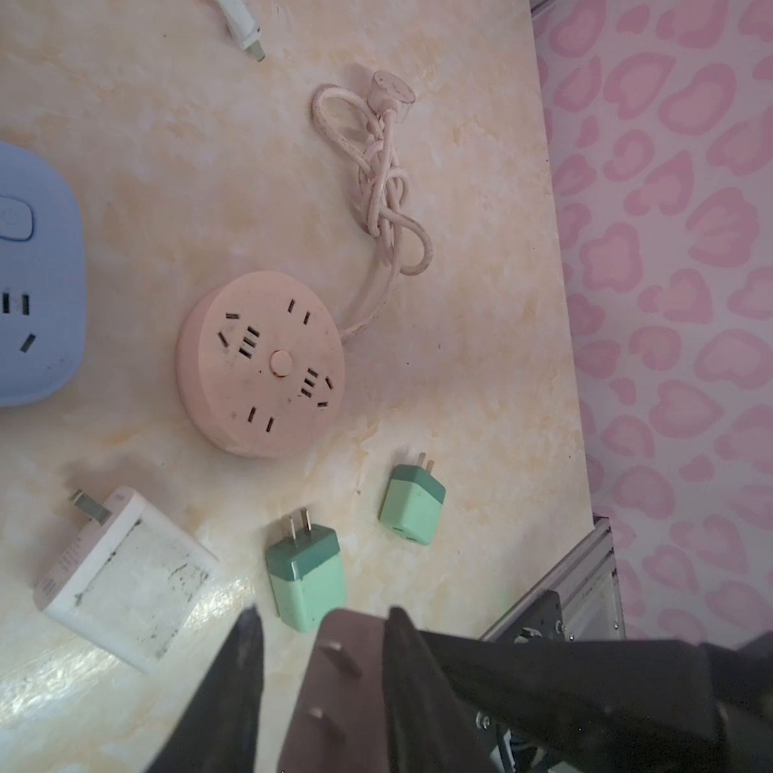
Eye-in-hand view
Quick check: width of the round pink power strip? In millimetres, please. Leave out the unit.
102
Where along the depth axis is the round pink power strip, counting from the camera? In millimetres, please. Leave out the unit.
239
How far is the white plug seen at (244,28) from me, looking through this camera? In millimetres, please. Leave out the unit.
257
